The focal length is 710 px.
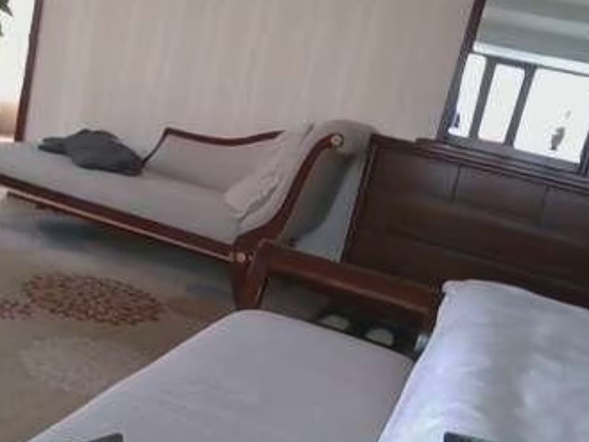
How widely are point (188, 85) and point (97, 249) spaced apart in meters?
1.036

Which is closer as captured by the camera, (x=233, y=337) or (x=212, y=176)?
(x=233, y=337)

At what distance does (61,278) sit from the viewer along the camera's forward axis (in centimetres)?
287.2

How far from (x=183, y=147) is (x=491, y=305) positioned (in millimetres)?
2565

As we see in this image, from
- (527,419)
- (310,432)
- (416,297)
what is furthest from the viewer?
(416,297)

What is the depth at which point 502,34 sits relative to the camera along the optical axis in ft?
11.032

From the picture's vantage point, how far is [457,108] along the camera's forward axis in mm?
3442

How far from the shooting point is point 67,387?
196.1cm

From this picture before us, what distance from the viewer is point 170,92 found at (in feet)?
12.639

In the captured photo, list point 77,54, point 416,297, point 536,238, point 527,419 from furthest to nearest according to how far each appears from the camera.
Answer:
point 77,54 → point 536,238 → point 416,297 → point 527,419

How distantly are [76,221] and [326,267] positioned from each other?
2533 millimetres

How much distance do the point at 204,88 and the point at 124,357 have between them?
1926 mm

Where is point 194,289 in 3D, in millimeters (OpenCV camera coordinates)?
(-452, 308, 3149)

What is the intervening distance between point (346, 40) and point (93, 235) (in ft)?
5.325

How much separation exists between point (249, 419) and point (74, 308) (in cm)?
169.2

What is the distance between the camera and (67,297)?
267.5 centimetres

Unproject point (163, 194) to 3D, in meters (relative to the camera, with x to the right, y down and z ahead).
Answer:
(-0.594, -0.120, 3.199)

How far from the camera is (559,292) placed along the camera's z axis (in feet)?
9.757

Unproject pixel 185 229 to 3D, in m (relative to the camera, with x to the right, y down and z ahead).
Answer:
(-0.485, 0.042, 3.114)

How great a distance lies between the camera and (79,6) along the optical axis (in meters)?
3.945

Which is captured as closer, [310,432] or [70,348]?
[310,432]

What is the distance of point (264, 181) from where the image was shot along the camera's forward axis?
3.196 meters

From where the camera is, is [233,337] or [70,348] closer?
[233,337]
